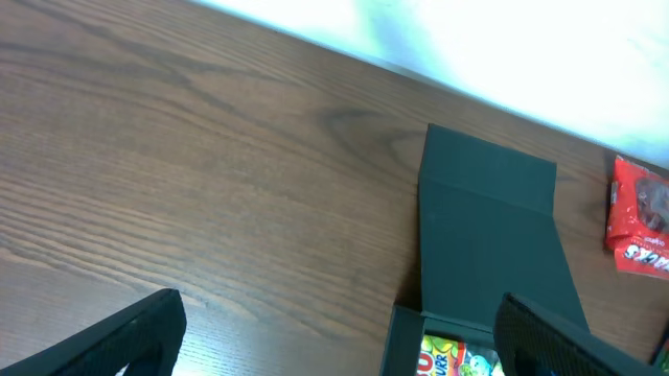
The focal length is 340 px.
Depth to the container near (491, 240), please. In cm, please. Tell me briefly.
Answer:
Somewhere near 41.1 centimeters.
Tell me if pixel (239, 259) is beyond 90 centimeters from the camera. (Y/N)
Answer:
N
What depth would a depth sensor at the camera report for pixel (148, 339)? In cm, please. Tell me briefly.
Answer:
8.0 centimeters.
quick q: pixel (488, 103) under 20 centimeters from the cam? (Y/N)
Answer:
N
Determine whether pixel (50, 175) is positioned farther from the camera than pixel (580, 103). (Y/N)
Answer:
N
